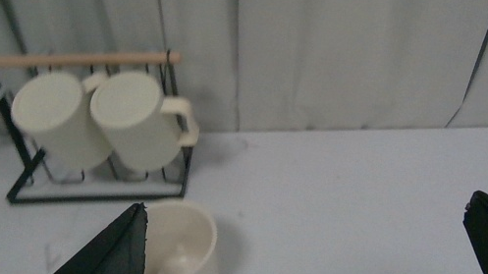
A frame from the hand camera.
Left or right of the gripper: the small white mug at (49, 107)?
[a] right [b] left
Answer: [b]
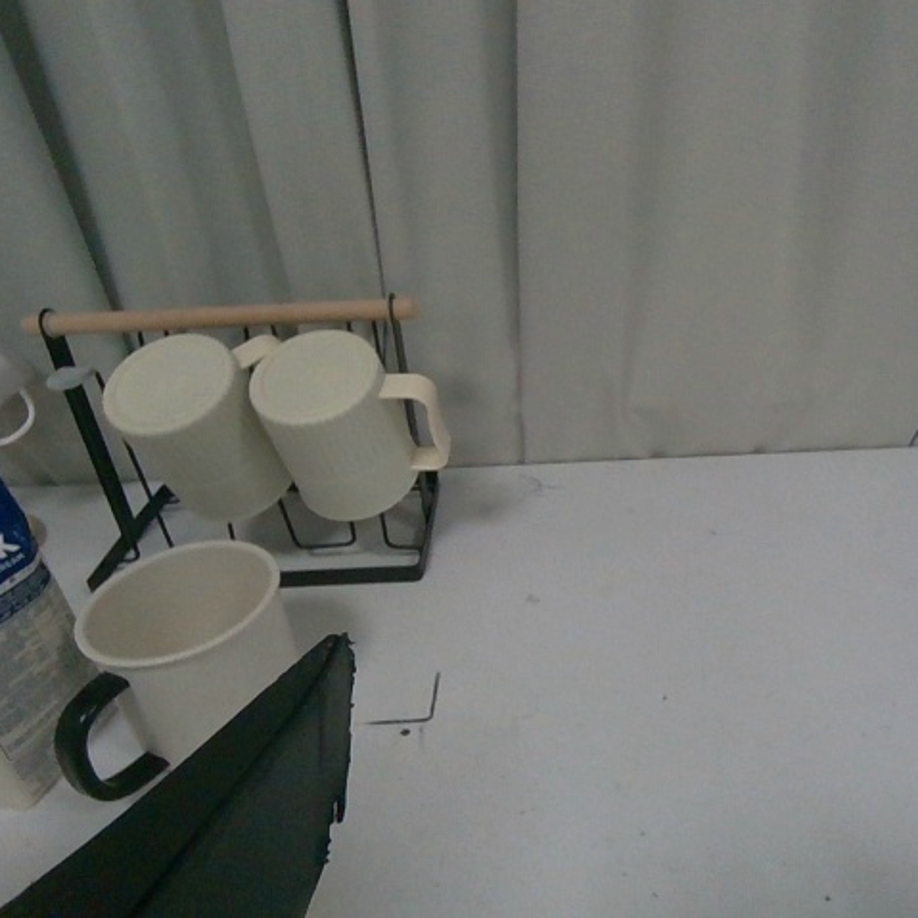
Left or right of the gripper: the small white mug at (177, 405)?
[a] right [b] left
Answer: [b]
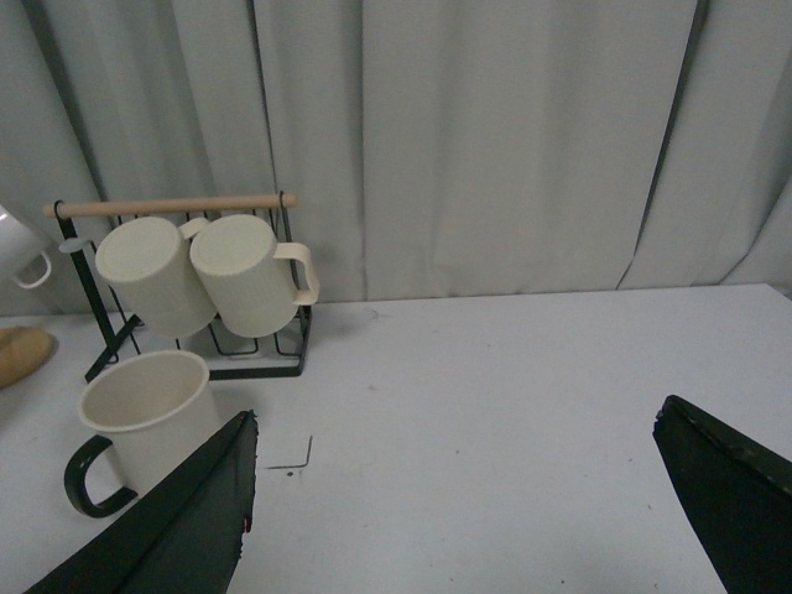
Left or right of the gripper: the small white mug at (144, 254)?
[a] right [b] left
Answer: [b]
